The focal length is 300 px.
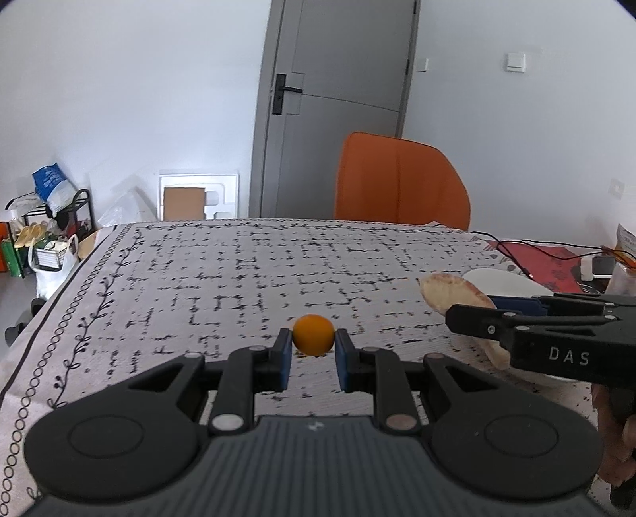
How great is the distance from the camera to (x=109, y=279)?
0.921 feet

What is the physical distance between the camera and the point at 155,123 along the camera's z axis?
4.253 feet

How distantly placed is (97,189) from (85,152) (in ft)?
0.815

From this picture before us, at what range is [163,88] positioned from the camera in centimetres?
121.1

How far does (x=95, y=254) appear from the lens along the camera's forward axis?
0.322m

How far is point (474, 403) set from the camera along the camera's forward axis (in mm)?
61

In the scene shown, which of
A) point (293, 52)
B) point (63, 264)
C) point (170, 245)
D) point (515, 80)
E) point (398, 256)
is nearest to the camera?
point (170, 245)

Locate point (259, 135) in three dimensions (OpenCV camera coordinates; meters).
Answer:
(-0.308, -0.705, 1.481)

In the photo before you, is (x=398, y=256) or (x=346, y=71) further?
(x=346, y=71)

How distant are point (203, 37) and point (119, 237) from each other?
1415 millimetres

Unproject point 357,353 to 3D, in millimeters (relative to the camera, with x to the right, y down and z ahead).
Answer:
(16, 33, 108)

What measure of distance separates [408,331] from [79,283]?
1.213 ft

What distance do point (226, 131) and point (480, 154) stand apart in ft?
4.163

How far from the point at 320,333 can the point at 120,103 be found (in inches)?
68.71

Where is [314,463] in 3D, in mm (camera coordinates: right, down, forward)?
(0, 38, 47)

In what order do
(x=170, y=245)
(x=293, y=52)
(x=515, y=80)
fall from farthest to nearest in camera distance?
1. (x=293, y=52)
2. (x=515, y=80)
3. (x=170, y=245)

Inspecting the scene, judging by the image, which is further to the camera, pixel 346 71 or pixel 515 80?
pixel 346 71

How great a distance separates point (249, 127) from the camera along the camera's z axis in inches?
57.20

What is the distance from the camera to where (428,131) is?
1407 millimetres

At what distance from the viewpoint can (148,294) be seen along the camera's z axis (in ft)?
0.896

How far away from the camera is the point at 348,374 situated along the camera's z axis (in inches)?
3.84

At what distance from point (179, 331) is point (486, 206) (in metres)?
1.220

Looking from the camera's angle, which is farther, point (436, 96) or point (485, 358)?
point (436, 96)
